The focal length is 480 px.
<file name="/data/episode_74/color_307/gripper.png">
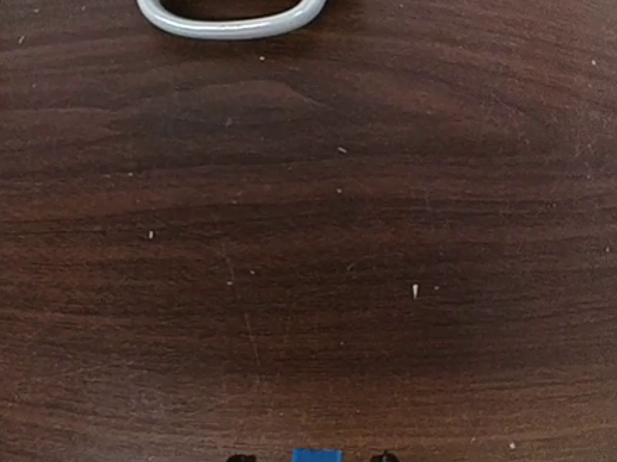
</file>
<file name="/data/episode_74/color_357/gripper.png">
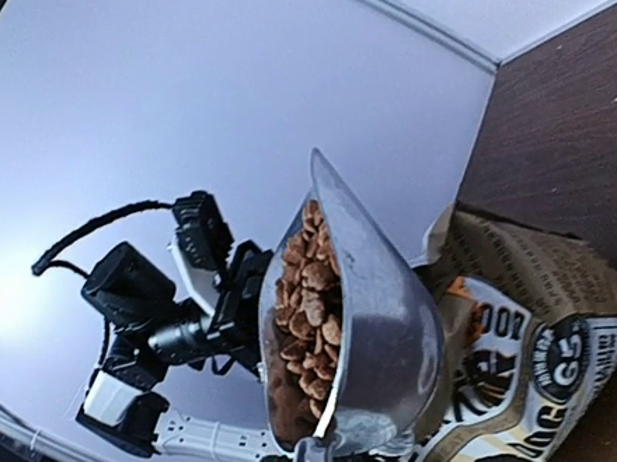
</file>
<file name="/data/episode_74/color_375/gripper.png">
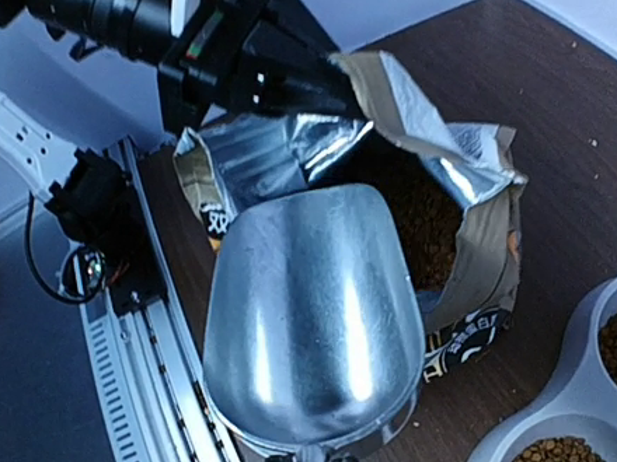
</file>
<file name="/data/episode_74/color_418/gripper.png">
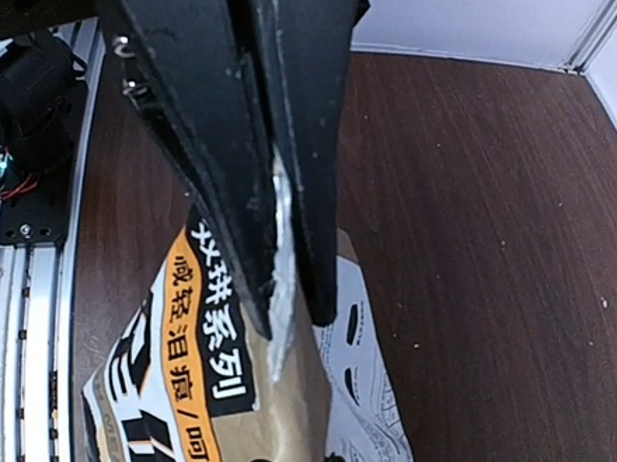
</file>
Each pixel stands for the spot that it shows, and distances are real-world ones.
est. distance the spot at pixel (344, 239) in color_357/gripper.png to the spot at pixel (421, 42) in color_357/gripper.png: 88 cm
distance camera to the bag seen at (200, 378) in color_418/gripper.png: 12 cm
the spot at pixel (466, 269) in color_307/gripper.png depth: 18 cm
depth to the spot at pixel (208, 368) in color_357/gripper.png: 81 cm
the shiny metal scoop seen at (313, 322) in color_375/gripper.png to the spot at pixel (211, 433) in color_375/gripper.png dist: 36 cm
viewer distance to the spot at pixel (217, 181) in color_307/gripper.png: 19 cm
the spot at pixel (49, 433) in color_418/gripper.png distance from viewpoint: 31 cm
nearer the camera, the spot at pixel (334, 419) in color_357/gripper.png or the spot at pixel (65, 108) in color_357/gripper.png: the spot at pixel (334, 419) in color_357/gripper.png
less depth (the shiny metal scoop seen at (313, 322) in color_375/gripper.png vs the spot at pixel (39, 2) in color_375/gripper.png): the shiny metal scoop seen at (313, 322) in color_375/gripper.png
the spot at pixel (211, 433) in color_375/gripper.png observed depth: 43 cm
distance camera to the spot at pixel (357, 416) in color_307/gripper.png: 17 cm
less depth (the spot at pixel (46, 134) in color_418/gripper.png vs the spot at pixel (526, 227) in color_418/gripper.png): the spot at pixel (46, 134) in color_418/gripper.png
